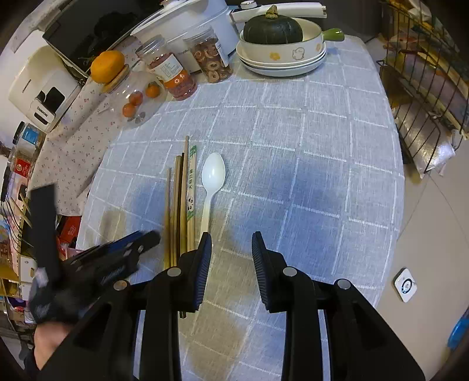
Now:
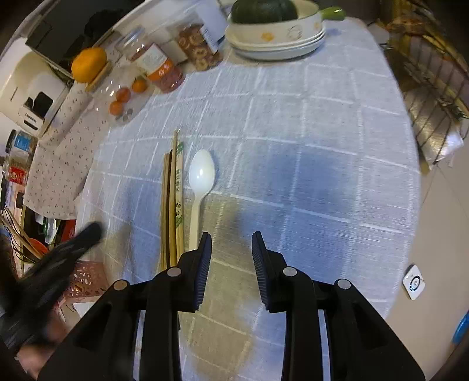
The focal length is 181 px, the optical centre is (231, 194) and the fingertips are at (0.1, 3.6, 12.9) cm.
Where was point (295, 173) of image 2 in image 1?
[294, 176]
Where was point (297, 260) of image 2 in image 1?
[294, 248]
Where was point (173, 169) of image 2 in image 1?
[185, 169]
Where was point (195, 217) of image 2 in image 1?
[207, 211]
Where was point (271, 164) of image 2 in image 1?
[274, 167]
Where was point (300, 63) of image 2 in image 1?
[302, 80]
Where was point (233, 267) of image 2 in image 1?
[239, 255]
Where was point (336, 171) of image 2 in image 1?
[329, 175]
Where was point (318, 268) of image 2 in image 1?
[313, 256]
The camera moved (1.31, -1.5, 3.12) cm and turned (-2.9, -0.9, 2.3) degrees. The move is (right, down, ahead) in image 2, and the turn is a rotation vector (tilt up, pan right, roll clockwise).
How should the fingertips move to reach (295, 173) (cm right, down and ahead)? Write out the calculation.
Same point in image 1: (294, 176)
Lens distortion: small
With the camera's turn undone = (294, 176) rotated by (2.9, 0.9, -2.3) degrees = (297, 164)
Disparity in y = 164 - 173 = -9 px, too small to triangulate
Depth ≈ 17.7 cm
Right of the camera ≈ 6.6 cm
Down from the camera ≈ -2.1 cm
From the fingertips = (right, down, depth) - fingertips = (6.6, -2.1, 17.7) - (0.1, 3.6, 12.9) = (6.5, -5.7, 4.8) cm
If I closed now, would that point be between the fingertips? no
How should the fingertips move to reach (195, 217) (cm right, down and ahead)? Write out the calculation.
Same point in image 1: (207, 211)
Lens distortion: small
With the camera's turn undone = (207, 211) rotated by (2.9, 0.9, -2.3) degrees = (210, 203)
Disparity in x = 210 - 195 = 15 px
Pixels from centre = 210 - 231 = -21 px
Depth = (focal length × move right - pixels from centre × move ahead) / disparity = (181 × 1.31 - (-21) × 3.12) / 15 = (237.11 - (-65.52)) / 15 = 302.63 / 15 = 20.2 cm
Right of the camera = (x - centre x) × depth / focal length = (195 - 231) × 20.2 / 181 = -4.0 cm
Down from the camera = (y - centre y) × depth / focal length = (217 - 194) × 20.2 / 181 = 2.6 cm
From the fingertips = (right, down, depth) - fingertips = (-4.0, 2.6, 20.2) - (0.1, 3.6, 12.9) = (-4.1, -1.0, 7.3) cm
If I closed now, would that point be between the fingertips? no
